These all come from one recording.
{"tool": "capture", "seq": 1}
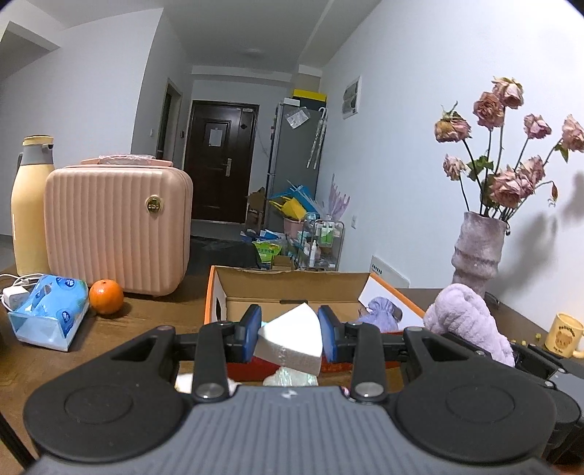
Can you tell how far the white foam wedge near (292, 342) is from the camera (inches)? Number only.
5.1

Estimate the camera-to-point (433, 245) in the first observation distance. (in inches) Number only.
42.5

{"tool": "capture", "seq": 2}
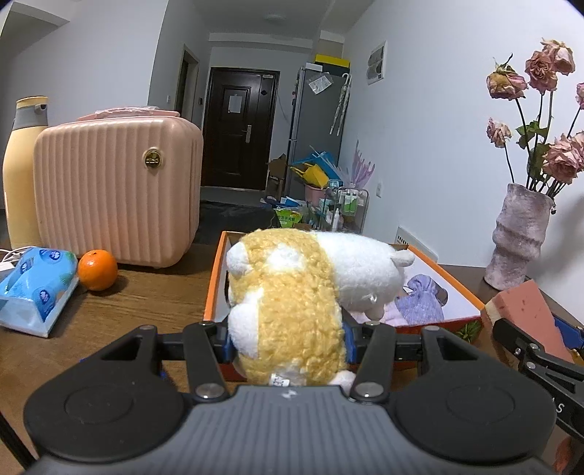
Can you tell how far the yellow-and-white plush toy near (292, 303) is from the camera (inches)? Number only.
4.6

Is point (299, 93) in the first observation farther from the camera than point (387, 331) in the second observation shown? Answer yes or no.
Yes.

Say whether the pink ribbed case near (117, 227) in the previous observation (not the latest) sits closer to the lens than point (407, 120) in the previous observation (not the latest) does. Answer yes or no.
Yes.

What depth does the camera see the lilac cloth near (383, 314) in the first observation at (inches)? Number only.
16.8

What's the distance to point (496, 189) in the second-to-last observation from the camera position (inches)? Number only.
15.8

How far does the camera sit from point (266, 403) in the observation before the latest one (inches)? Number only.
2.2

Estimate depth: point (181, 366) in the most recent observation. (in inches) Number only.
9.5

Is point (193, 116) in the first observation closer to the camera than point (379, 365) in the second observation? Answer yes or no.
No.

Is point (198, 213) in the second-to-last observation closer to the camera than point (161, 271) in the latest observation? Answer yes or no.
No.

